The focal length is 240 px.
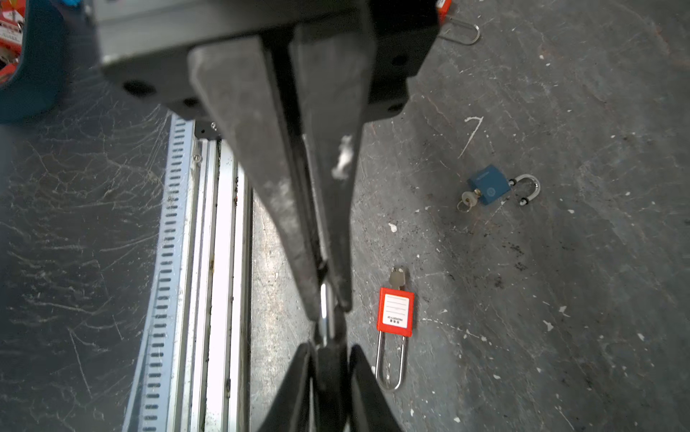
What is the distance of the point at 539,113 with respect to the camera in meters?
0.332

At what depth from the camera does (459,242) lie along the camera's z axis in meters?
0.305

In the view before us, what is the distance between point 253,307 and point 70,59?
1.853 feet

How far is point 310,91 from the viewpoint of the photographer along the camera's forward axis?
63 millimetres

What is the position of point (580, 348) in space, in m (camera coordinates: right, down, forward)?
(0.276, 0.136, 0.266)

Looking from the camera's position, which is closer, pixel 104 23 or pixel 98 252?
pixel 104 23

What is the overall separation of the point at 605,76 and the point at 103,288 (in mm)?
747

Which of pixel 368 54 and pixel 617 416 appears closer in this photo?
pixel 368 54

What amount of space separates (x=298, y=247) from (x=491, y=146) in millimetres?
355

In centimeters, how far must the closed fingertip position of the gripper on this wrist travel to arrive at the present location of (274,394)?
25.4

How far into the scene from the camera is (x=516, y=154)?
1.059 feet

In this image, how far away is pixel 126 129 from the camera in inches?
15.82

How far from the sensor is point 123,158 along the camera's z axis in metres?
0.389

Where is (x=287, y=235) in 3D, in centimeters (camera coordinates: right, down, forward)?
(-1.3, 0.6, 7.4)

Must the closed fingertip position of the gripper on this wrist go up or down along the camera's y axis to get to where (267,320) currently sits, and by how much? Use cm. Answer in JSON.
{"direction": "down", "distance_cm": 7.5}

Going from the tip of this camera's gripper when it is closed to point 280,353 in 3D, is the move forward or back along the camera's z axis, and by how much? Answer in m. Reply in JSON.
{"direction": "forward", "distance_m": 0.205}

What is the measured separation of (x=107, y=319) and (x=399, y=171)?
1.444ft

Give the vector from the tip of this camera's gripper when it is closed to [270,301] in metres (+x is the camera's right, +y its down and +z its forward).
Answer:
(-0.075, 0.054, 0.220)

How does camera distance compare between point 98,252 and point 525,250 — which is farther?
point 98,252

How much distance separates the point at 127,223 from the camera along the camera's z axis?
36.1 centimetres

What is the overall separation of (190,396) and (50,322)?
9.20 inches

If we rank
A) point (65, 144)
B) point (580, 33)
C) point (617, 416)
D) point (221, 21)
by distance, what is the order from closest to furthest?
point (221, 21), point (617, 416), point (580, 33), point (65, 144)

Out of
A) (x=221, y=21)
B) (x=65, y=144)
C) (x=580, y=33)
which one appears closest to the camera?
(x=221, y=21)

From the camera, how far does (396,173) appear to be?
13.18 inches

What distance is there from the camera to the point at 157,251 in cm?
34.5

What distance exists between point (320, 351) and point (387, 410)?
0.94 inches

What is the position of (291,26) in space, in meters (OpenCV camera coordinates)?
(-0.010, -0.044, 0.061)
